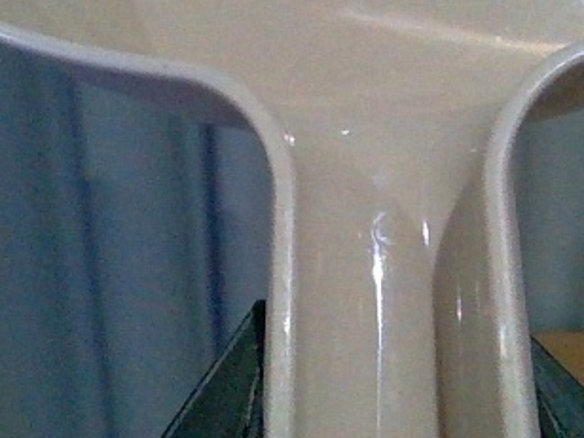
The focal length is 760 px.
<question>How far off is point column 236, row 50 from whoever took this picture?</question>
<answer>6.6in</answer>
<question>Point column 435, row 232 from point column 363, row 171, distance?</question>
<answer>0.5in</answer>
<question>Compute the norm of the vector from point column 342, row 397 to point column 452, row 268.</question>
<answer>0.8in</answer>
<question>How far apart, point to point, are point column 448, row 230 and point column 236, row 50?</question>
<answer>3.5in</answer>
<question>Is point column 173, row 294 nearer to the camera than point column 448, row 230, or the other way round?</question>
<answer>point column 448, row 230</answer>
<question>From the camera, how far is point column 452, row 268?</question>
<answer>3.6in</answer>
